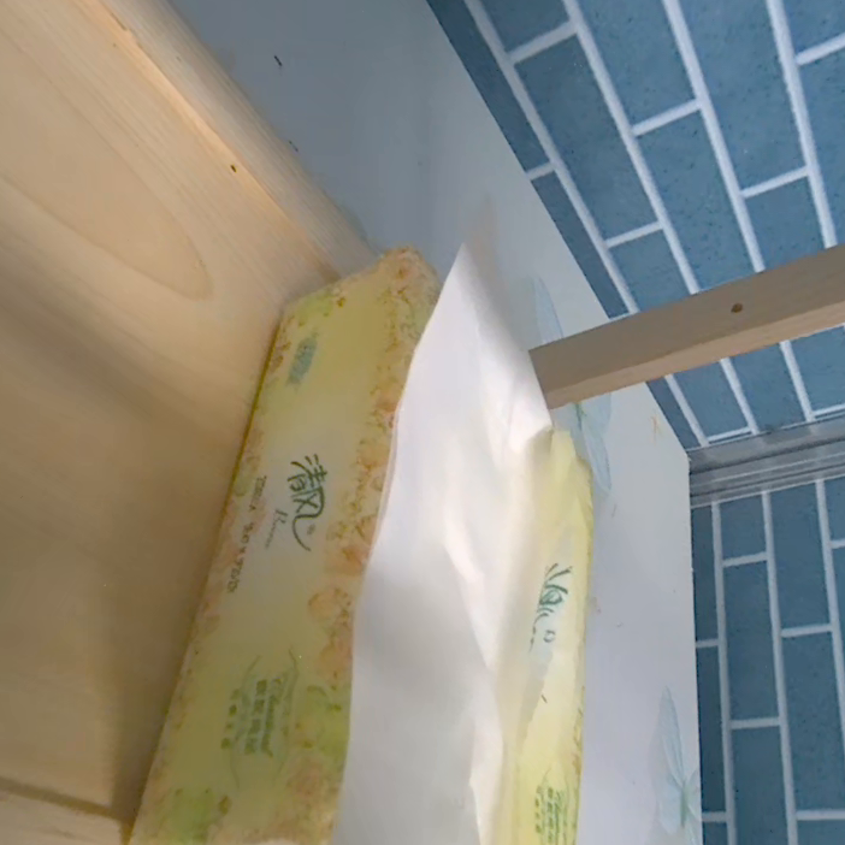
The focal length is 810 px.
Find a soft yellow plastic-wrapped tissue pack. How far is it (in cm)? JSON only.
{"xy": [247, 779], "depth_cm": 13.5}
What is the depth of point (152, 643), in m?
0.169
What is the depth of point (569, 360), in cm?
27.0
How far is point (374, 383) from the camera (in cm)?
16.1
